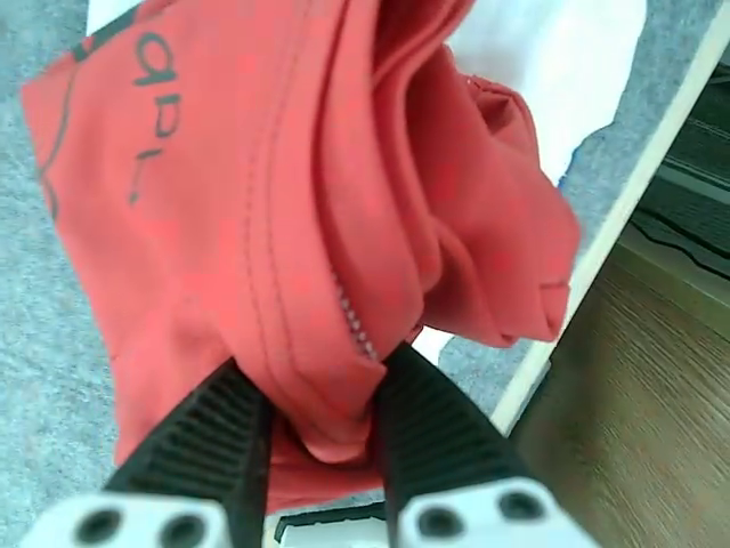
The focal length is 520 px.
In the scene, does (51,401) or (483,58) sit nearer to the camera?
(483,58)

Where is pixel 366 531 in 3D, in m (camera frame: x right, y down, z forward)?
(0.004, 0.140, 0.275)

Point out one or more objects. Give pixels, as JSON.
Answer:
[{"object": "red shirt", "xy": [284, 194]}]

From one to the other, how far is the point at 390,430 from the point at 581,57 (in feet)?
0.512

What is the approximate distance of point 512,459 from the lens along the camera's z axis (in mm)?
87

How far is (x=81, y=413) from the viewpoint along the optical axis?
26.6 centimetres

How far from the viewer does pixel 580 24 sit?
0.600ft

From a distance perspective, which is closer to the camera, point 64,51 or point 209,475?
point 209,475

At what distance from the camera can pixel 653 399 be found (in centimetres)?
33.8

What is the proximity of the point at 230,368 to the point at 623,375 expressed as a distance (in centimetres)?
34.3

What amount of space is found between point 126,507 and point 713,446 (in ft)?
1.043

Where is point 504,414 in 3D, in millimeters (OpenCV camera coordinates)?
(73, 74, 261)

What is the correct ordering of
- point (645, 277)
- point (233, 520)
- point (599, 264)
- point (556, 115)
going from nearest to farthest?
point (233, 520) → point (556, 115) → point (599, 264) → point (645, 277)

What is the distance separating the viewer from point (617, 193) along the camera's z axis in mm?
223

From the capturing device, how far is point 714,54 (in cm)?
20.3

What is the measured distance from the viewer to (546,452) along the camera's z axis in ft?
1.389

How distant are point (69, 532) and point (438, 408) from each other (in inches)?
2.46

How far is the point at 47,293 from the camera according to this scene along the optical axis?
24.4 cm
